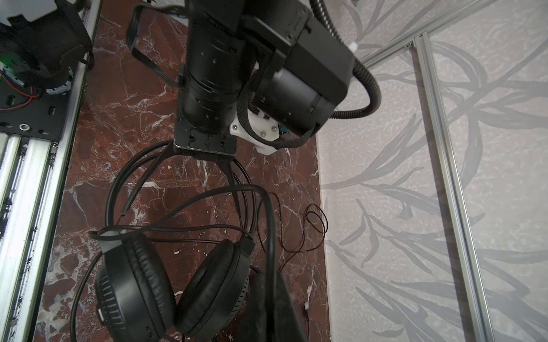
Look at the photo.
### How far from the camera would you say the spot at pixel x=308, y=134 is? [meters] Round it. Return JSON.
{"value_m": 0.16}

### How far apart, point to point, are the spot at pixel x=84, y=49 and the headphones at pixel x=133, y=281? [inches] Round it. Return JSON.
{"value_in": 12}

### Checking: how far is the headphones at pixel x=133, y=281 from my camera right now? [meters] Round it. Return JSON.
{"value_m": 0.17}

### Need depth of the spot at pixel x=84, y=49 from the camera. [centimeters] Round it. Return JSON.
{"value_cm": 27}

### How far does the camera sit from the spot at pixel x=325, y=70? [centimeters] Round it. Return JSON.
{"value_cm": 14}

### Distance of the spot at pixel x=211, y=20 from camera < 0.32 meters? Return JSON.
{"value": true}

